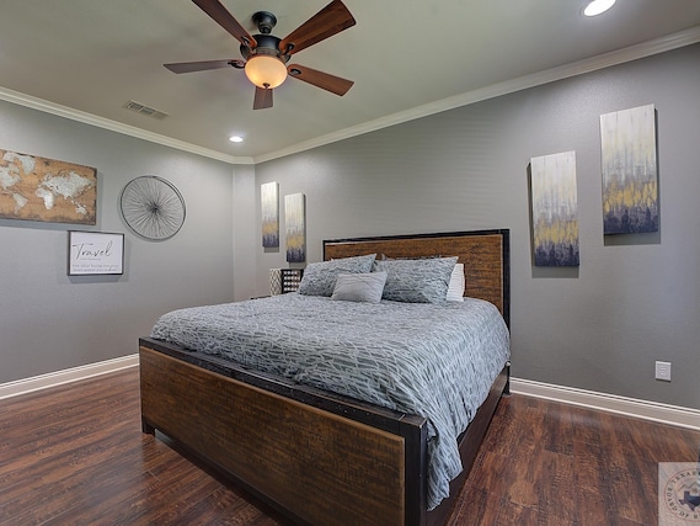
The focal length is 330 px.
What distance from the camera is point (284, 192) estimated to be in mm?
4471

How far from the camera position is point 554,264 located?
2.73 m

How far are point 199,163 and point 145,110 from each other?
1149 millimetres

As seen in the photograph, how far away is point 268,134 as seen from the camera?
389cm

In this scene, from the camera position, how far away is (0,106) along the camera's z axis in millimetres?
2737

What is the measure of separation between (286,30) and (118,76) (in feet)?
5.00

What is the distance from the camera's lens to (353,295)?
276 centimetres

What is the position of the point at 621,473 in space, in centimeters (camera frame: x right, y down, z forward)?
(143, 111, 182)

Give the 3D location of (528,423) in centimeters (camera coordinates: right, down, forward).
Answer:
(125, 113, 238)

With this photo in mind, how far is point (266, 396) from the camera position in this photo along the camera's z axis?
146cm

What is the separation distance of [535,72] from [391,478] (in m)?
3.13

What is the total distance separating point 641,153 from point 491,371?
189cm

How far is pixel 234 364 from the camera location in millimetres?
1671

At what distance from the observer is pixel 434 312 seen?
2197 millimetres

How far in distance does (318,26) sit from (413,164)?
1.86 m

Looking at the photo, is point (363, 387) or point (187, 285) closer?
point (363, 387)

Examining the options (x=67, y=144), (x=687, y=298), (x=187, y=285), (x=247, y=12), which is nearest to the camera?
(x=247, y=12)

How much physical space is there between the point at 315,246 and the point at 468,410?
297 centimetres

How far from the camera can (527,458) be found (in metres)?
1.95

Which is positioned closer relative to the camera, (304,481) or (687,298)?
(304,481)

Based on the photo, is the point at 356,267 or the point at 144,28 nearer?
the point at 144,28

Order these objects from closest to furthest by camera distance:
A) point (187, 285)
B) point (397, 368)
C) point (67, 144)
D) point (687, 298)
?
point (397, 368), point (687, 298), point (67, 144), point (187, 285)

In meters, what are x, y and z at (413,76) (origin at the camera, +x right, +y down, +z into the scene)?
(0.52, -1.54, 2.76)
